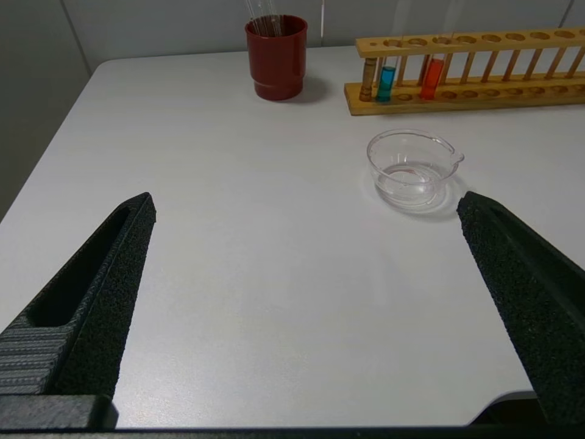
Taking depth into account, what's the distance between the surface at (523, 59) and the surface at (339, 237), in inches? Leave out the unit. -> 17.6
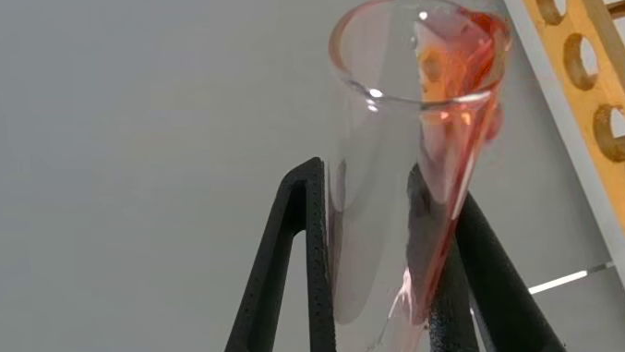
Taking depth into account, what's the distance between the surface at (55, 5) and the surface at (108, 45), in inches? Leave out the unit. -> 2.1
